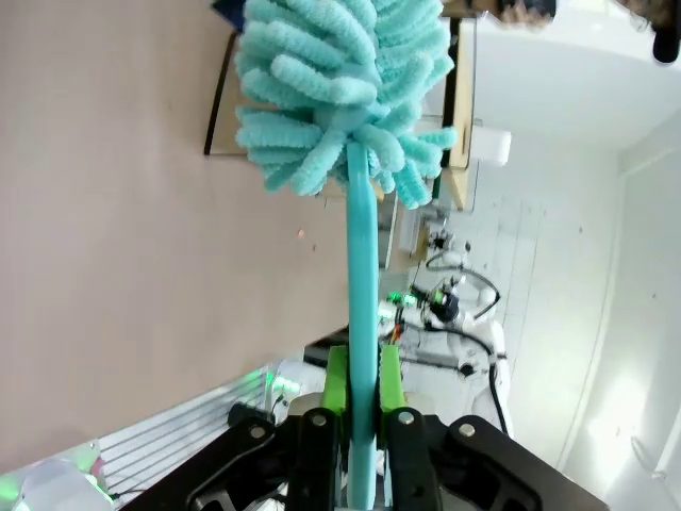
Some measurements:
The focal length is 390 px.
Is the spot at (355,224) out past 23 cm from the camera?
No.
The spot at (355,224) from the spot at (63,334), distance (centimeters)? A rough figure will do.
39
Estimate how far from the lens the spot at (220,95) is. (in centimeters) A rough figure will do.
52
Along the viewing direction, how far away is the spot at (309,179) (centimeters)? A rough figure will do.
12
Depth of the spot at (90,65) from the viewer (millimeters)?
307
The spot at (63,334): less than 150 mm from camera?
No.
